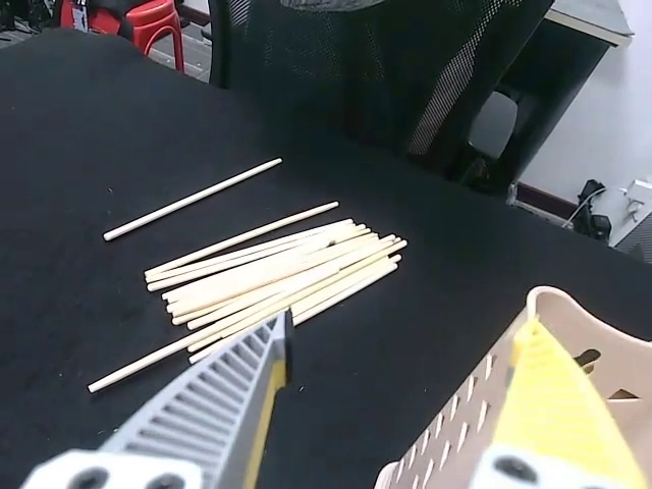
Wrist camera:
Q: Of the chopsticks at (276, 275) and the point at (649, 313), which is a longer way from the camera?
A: The point at (649, 313).
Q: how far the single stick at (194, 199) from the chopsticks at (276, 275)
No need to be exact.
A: 119 millimeters.
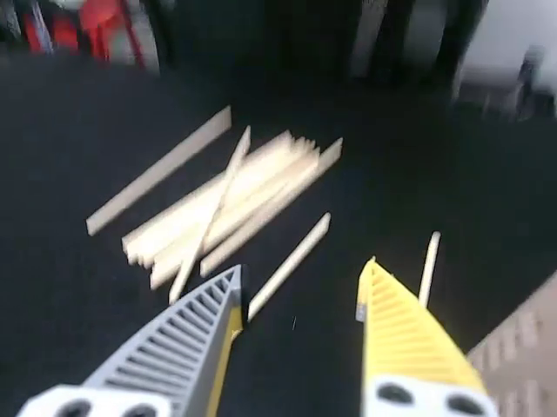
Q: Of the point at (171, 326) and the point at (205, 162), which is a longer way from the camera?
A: The point at (205, 162).
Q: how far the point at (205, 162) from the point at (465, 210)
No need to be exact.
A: 256 millimeters.
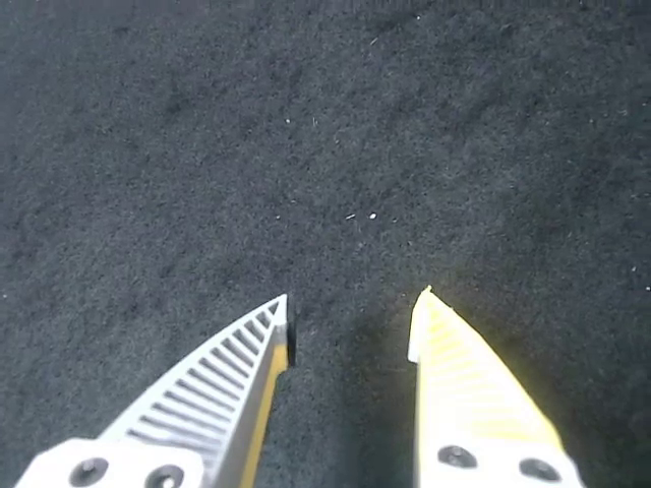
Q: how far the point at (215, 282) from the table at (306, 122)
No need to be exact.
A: 68 millimeters.
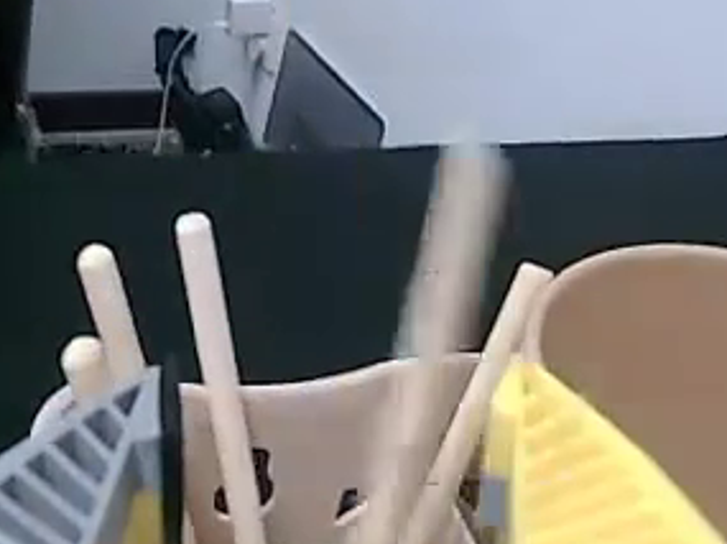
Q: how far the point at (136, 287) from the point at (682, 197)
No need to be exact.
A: 312 millimeters.
